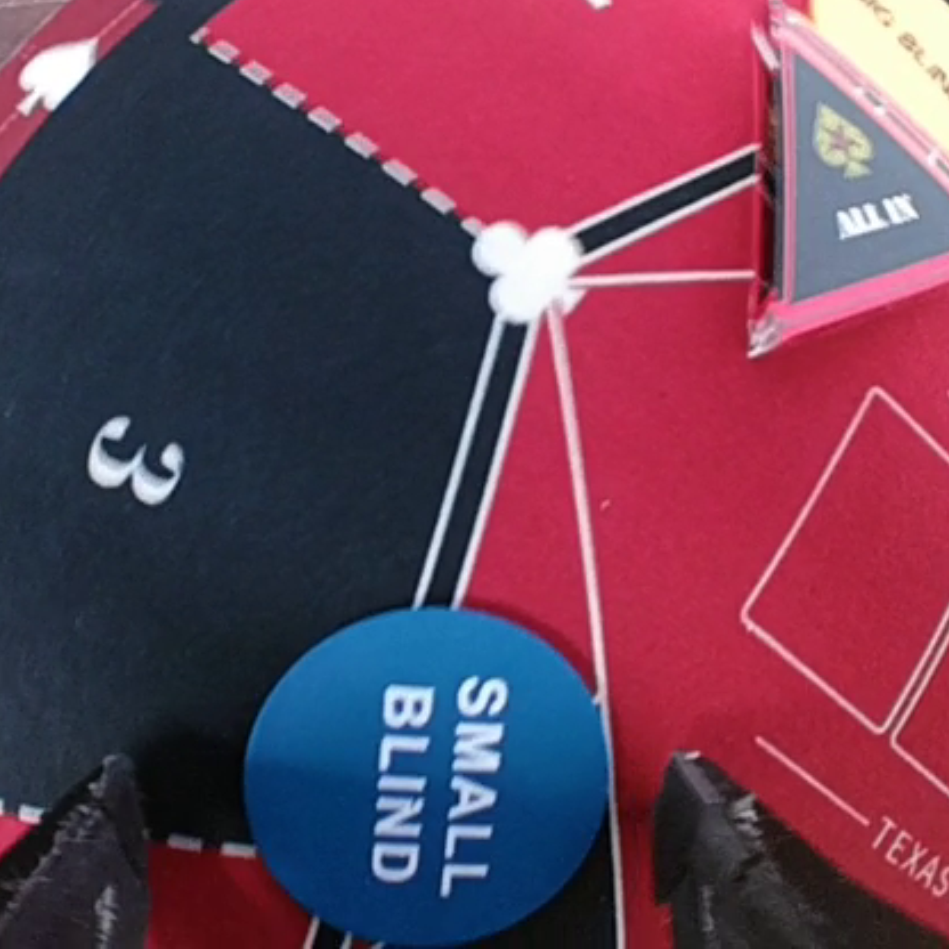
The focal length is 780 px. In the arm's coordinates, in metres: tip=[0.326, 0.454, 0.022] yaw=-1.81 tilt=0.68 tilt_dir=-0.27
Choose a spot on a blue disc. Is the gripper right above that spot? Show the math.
Blue disc: pixel (430, 756)
Spot straight below the gripper: (404, 809)
Gap right in the picture ≈ 0.003 m
Gap up in the picture ≈ 0.007 m
Picture right, in the arm's axes = (cos(yaw), sin(yaw)) = (cos(-1.81), sin(-1.81)) = (-0.237, -0.972)
Picture up, in the arm's axes = (-sin(yaw), cos(yaw)) = (0.972, -0.237)
Move = gap right · picture right + gap up · picture up = 0.003 · (-0.237, -0.972) + 0.007 · (0.972, -0.237) = (0.006, -0.005) m
Goal = tip + move = (0.326, 0.454) + (0.006, -0.005) = (0.332, 0.449) m
Length of the move = √(0.006² + (-0.005)²) = 0.008 m
Lined up (within 0.02 m)? 0.008 < 0.02, so yes
